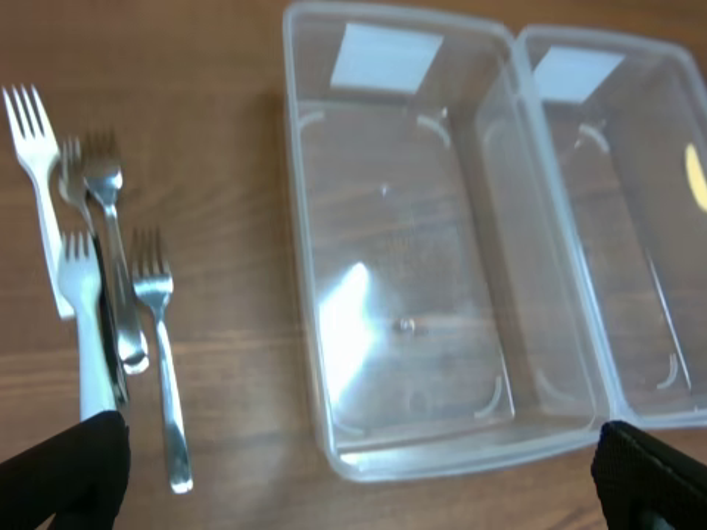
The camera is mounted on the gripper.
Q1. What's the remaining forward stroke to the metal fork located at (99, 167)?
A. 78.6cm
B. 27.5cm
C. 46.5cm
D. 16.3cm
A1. B

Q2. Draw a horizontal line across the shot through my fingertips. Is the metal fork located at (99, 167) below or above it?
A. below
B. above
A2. B

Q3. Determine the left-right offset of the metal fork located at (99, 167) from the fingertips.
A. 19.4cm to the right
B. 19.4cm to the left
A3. B

